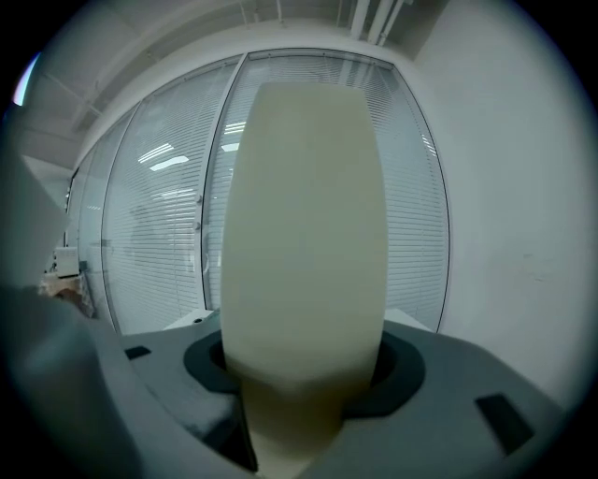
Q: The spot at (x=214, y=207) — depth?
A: Looks like 50.0 cm.
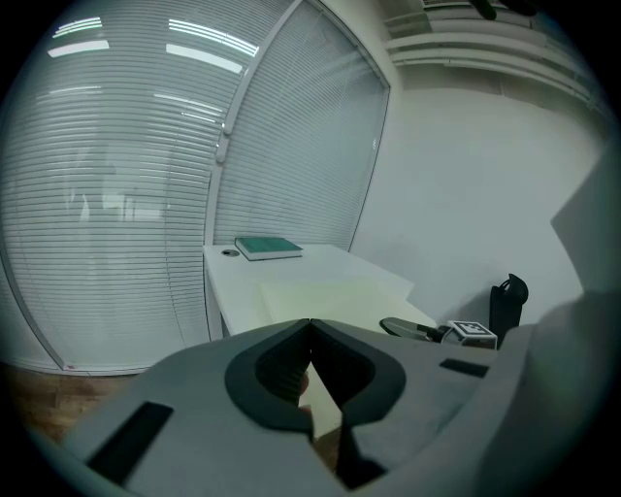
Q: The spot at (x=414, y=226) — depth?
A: Looks like 96.9 cm.
